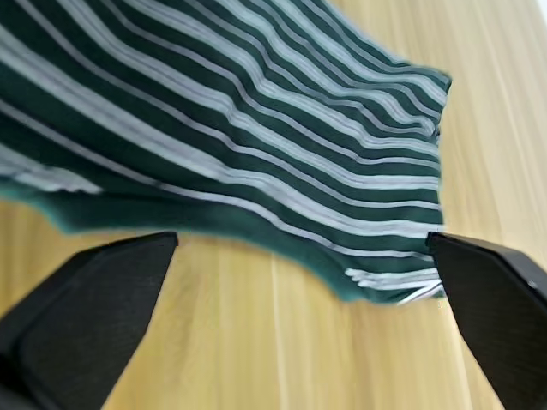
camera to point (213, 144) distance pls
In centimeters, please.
Approximately 15.6 centimeters.
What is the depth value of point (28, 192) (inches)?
Estimated at 4.8 inches.
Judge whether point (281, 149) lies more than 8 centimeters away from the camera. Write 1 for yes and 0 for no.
1
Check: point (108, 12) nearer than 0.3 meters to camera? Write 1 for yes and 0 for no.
1
